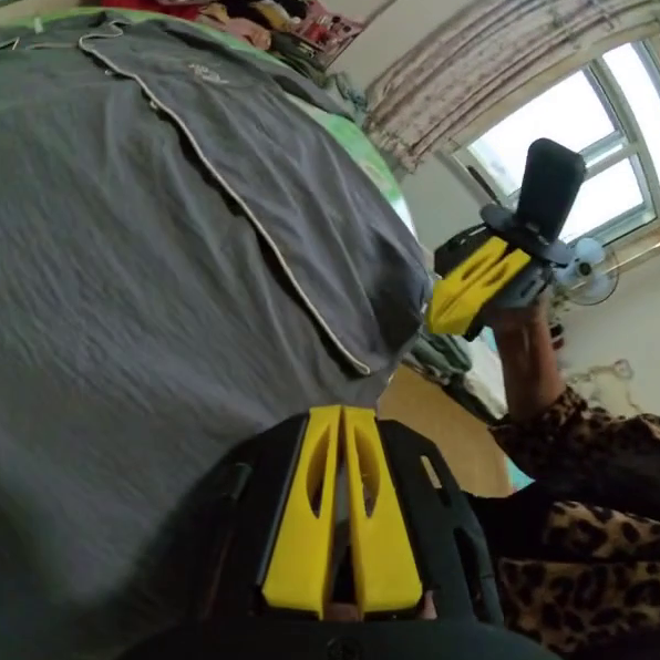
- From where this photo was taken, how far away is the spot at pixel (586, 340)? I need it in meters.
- The camera sees the spot at pixel (586, 340) at a depth of 2.468 m.
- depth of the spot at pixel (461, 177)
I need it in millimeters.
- The camera is separated from the spot at pixel (461, 177) by 2183 mm.
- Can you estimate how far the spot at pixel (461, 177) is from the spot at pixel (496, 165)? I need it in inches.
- The spot at pixel (496, 165) and the spot at pixel (461, 177) sit about 19.7 in from each other.
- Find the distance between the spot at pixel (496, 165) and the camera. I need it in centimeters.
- The spot at pixel (496, 165) lies at roughly 231.8 cm from the camera.
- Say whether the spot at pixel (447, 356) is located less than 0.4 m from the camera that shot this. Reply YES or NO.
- NO
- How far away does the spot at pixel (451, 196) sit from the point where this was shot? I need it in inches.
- From the lens, the spot at pixel (451, 196) is about 91.3 in away.
